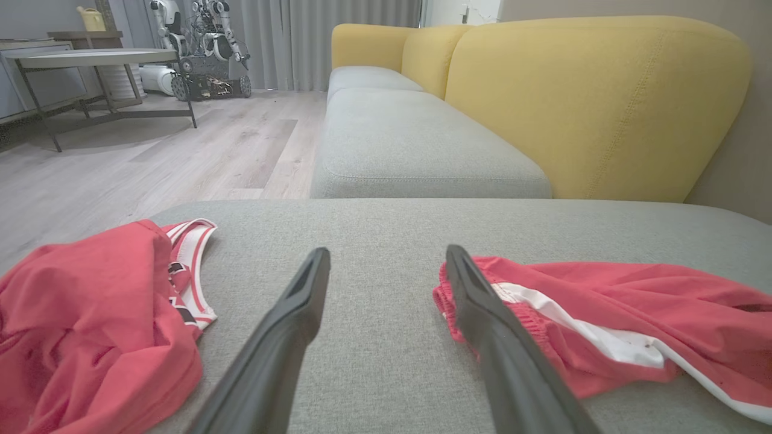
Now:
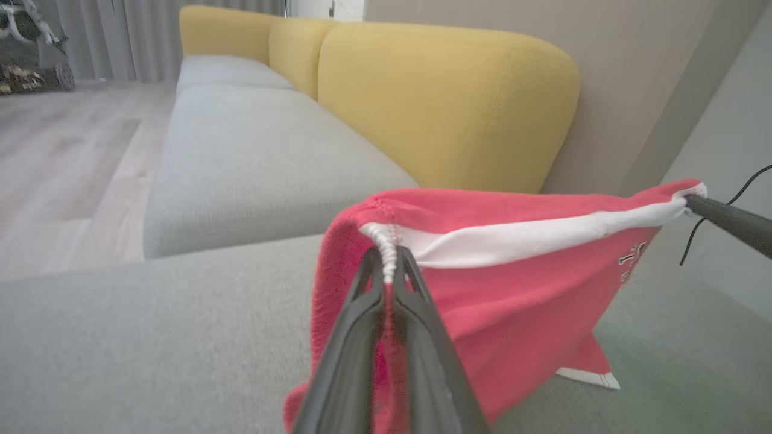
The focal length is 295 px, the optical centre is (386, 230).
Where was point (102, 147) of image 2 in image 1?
[270, 139]
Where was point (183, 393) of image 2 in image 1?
[360, 264]
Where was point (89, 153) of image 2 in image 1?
[262, 143]
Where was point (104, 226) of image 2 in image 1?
[271, 195]
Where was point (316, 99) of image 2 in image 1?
[443, 98]
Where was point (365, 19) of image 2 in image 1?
[500, 20]
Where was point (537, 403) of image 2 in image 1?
hidden
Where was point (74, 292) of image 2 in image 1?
[285, 205]
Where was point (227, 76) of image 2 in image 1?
[368, 81]
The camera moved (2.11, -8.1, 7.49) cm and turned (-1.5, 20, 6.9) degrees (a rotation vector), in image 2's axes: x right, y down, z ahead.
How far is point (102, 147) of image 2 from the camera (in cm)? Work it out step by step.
In image 1: (270, 139)
Lens distortion: too large to triangulate
Depth ≈ 138.2 cm
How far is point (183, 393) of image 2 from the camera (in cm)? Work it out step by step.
In image 1: (360, 264)
Lens distortion: small
With the camera's turn undone = (360, 264) rotated by (1.5, -20, -6.9) degrees = (253, 269)
Disparity in y = 269 - 393 = -124 px
Pixels from centre = 269 - 230 = 39 px
Depth = (focal length × move down - pixels from centre × move ahead) / disparity = (295 × (-8.1) - 39 × 7.49) / (-124) = (-2389.5 - 292.11) / (-124) = -2681.61 / (-124) = 21.6 cm
